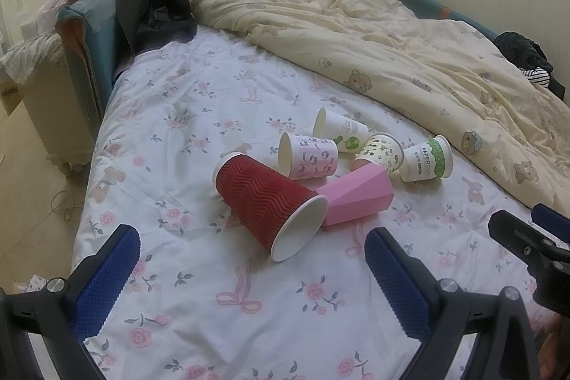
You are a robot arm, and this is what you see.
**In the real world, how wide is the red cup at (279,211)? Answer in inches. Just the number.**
2.8

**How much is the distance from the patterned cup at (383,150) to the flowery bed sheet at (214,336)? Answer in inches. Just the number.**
12.7

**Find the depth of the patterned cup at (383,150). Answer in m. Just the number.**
0.355

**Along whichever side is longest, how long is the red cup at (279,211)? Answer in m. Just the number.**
0.141

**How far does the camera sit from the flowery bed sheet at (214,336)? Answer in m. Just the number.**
0.211

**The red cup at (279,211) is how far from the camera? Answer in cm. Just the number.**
25.0

